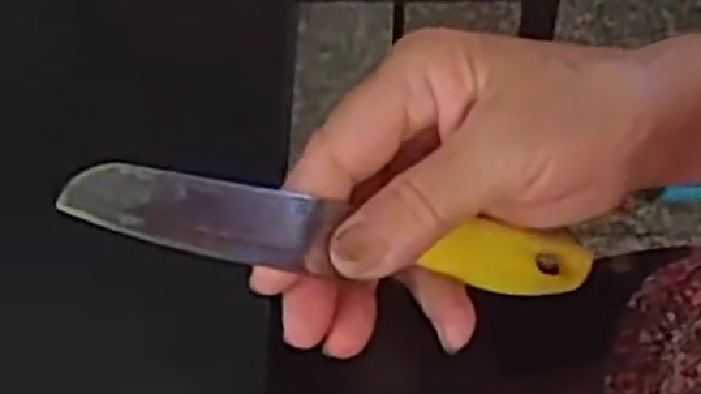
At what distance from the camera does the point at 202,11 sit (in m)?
0.445

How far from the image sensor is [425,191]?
30.5 centimetres

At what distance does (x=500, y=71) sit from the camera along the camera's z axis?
0.306 metres

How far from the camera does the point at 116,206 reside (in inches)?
10.59

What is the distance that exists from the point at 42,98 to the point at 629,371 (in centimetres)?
30.3

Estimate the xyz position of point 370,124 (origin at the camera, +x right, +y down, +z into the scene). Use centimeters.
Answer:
(0.6, -2.2, 30.9)

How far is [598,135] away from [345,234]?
8.3 centimetres

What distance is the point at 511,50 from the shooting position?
1.025 ft

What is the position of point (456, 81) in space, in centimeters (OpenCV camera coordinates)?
(3.2, -3.5, 31.1)

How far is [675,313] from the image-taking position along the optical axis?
0.502 meters

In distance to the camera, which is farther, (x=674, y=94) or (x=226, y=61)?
(x=226, y=61)

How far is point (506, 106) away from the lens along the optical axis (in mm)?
304

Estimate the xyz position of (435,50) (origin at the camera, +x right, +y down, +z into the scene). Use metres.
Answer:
(0.026, -0.044, 0.312)

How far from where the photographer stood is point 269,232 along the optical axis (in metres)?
0.296

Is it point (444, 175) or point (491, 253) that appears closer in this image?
point (444, 175)

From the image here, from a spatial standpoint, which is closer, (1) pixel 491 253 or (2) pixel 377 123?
(2) pixel 377 123

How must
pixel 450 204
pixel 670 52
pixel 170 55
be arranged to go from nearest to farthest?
pixel 450 204
pixel 670 52
pixel 170 55

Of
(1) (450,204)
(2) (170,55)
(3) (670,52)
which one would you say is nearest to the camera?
(1) (450,204)

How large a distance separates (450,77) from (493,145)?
0.025 m

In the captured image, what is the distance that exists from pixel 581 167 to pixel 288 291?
9.5 cm

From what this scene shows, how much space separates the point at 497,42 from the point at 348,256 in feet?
0.263

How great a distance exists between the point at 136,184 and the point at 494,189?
0.334 feet

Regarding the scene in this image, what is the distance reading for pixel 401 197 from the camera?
30.7 cm
